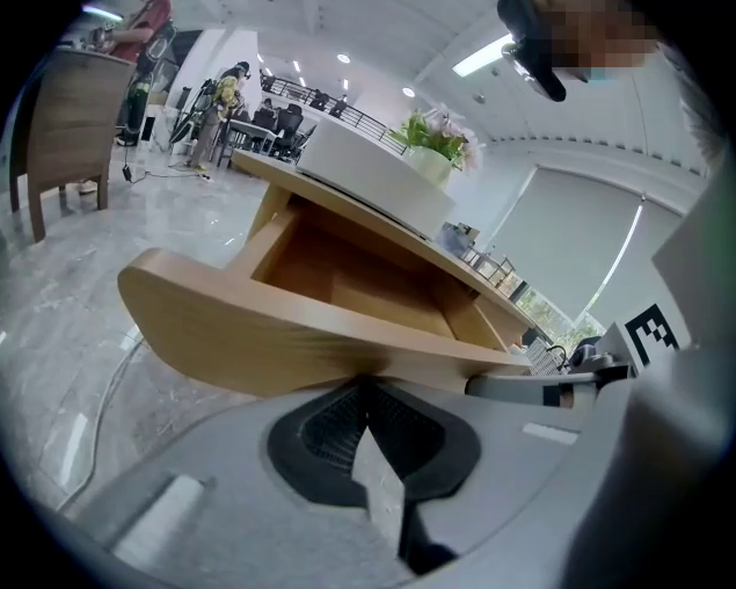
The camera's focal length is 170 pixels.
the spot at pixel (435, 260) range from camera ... 213 millimeters.
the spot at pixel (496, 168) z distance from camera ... 2367 millimeters.
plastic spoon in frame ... No.
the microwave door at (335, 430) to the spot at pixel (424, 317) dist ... Not visible.
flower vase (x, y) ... (430, 154)
